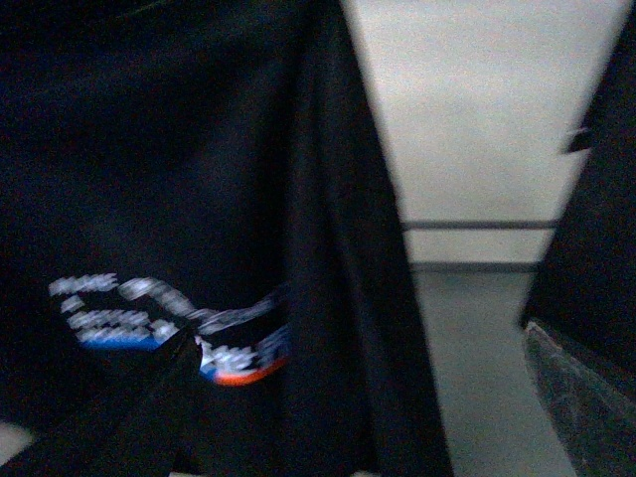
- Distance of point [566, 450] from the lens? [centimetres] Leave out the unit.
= 8.5
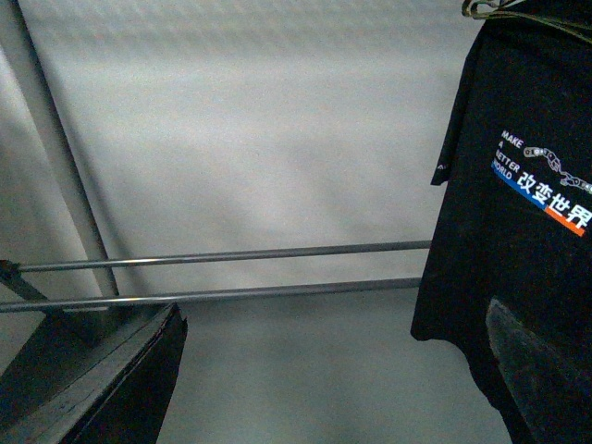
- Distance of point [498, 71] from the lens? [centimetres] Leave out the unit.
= 58.7
